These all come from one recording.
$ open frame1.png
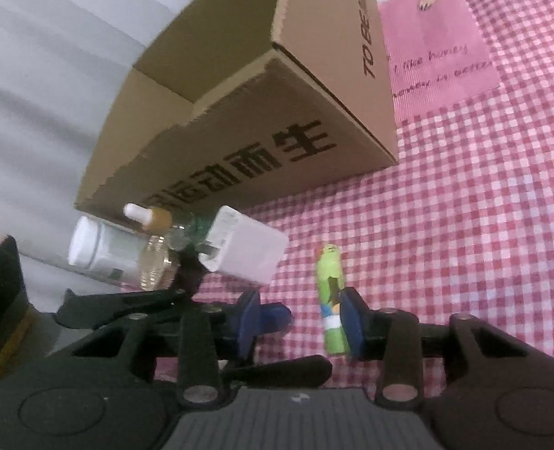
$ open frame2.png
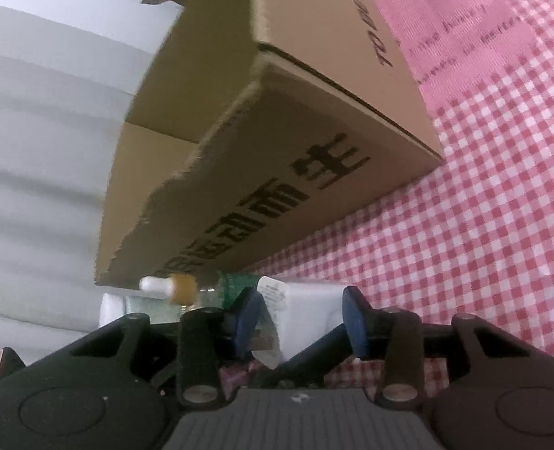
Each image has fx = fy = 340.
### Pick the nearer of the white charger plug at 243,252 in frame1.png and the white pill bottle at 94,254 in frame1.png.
the white charger plug

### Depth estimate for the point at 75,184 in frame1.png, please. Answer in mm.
~1150mm

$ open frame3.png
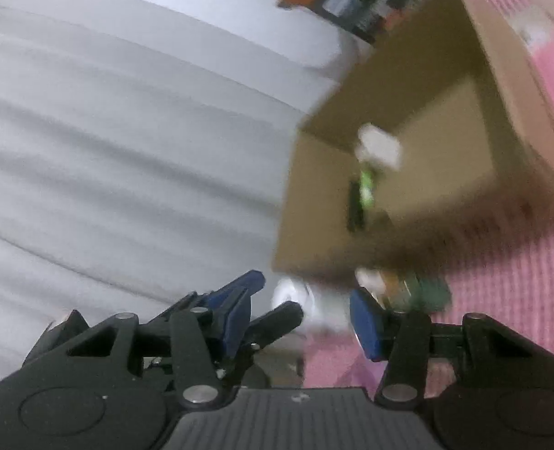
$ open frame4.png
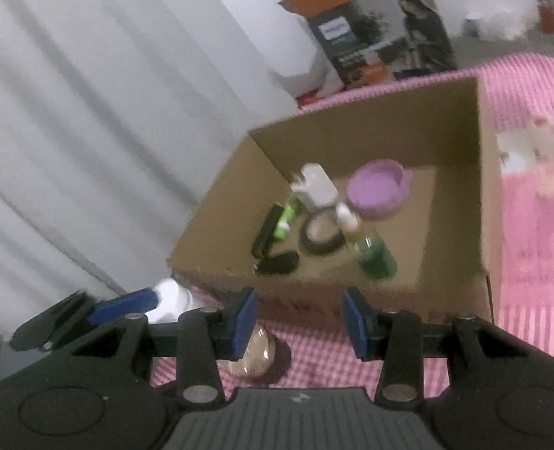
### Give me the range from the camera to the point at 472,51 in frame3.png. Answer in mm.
~268mm

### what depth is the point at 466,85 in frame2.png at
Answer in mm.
~155mm

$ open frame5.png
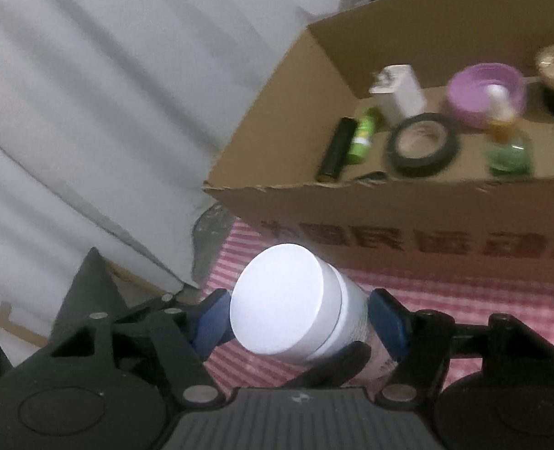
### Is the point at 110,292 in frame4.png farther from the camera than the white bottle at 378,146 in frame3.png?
yep

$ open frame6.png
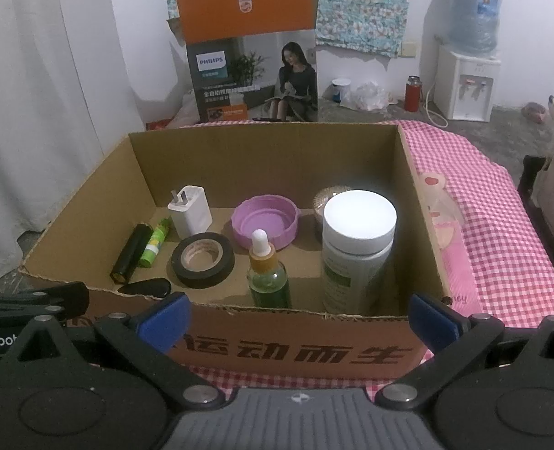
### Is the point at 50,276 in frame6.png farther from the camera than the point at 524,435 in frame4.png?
yep

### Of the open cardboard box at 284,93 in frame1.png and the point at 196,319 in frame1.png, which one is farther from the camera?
the open cardboard box at 284,93 in frame1.png

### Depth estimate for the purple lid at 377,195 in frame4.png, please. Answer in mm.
~374mm

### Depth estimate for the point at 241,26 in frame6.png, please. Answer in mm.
~940mm

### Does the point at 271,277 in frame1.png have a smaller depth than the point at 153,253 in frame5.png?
yep

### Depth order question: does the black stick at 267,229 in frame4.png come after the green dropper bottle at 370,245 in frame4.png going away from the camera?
yep

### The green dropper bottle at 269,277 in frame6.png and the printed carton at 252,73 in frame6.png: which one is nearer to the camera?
the green dropper bottle

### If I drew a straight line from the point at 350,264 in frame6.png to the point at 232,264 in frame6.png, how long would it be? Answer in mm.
~145mm

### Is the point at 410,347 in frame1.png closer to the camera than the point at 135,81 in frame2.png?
yep

